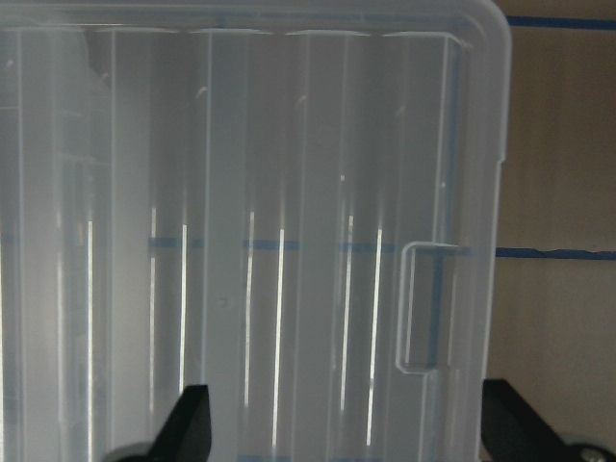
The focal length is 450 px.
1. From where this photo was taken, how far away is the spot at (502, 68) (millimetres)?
Estimated at 274 millimetres.
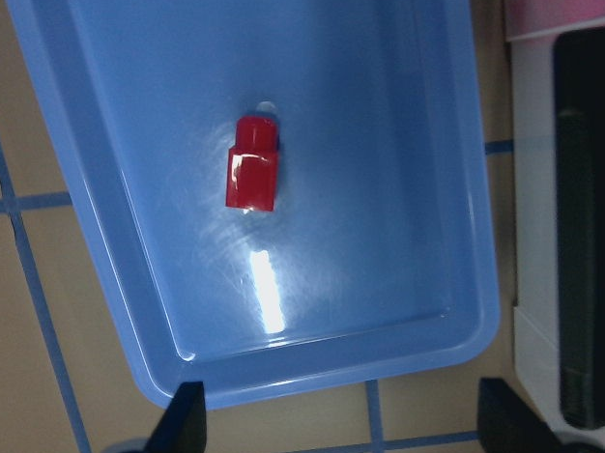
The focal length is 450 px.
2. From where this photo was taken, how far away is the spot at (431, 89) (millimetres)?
Estimated at 284 millimetres.
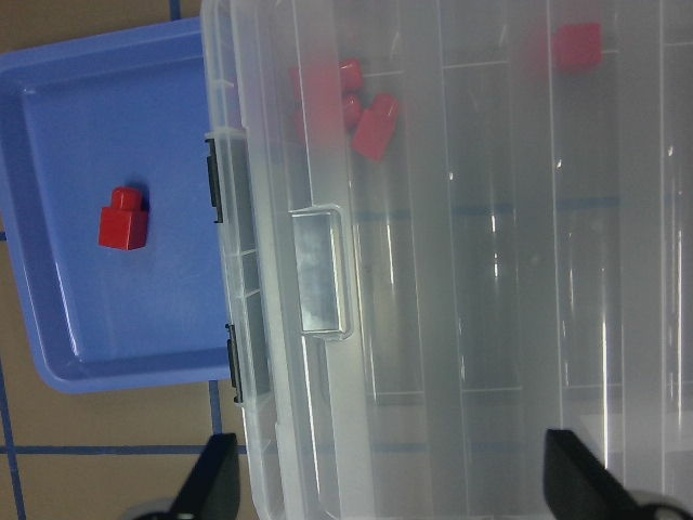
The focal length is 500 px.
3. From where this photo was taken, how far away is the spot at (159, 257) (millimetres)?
Estimated at 501 millimetres.
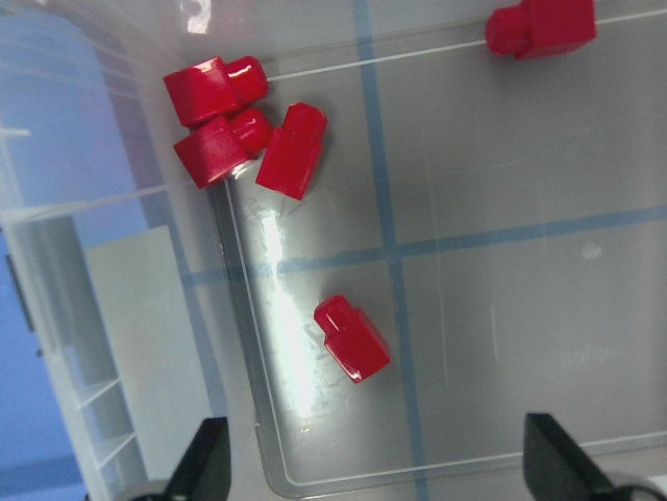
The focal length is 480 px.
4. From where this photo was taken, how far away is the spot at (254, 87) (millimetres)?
Estimated at 296 millimetres.
